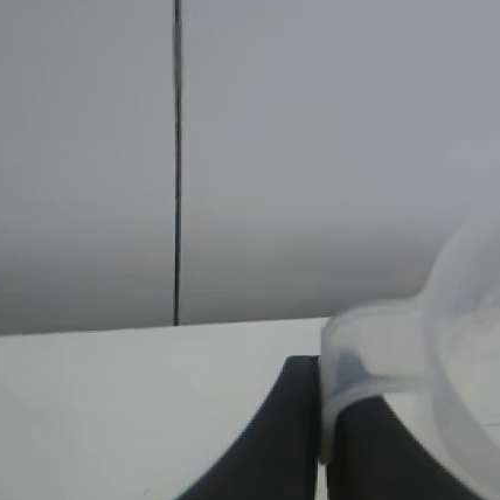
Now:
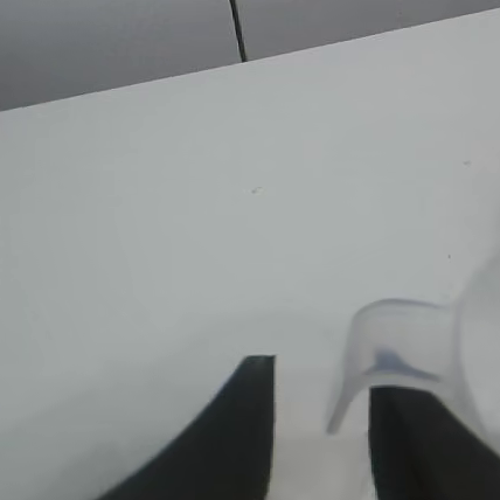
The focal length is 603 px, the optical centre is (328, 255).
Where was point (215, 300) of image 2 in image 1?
out of view
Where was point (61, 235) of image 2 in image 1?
out of view
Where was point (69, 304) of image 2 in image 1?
out of view
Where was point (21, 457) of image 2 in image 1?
out of view
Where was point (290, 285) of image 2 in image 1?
out of view
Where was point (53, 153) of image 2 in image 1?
out of view
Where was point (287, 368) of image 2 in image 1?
out of view
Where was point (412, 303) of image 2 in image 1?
out of view
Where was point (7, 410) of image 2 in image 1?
out of view
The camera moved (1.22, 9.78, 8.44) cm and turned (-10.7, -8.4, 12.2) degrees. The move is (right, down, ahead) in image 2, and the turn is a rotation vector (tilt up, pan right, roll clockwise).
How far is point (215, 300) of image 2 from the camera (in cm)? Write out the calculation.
Same point in image 1: out of view, so can't triangulate
Estimated depth ≈ 23.4 cm
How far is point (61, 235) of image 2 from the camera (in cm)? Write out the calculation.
Same point in image 1: out of view, so can't triangulate
Estimated depth ≈ 26.7 cm
